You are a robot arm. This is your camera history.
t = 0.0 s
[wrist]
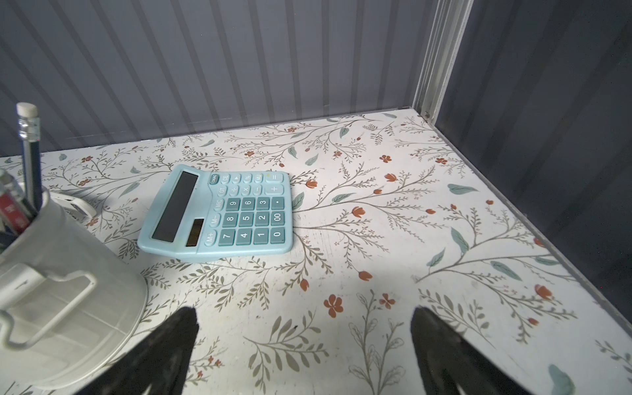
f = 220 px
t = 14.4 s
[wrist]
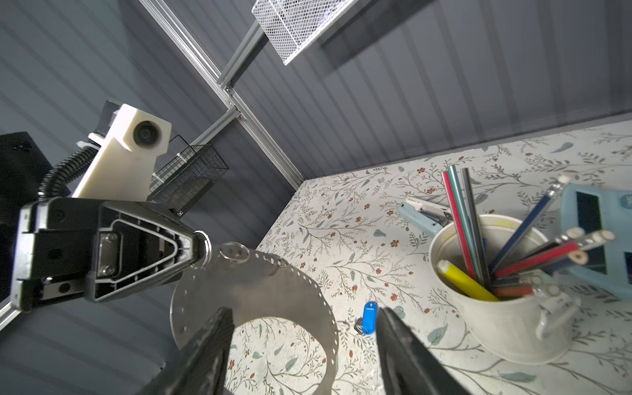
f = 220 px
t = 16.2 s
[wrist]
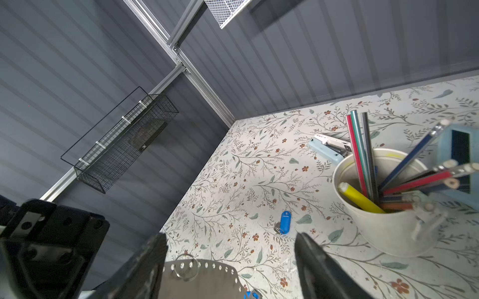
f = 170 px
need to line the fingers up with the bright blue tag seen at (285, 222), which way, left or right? Right.
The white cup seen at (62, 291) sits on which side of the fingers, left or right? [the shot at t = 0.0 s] Left, I think.
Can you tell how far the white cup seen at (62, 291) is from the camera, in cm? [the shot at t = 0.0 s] 13.1 cm or so.
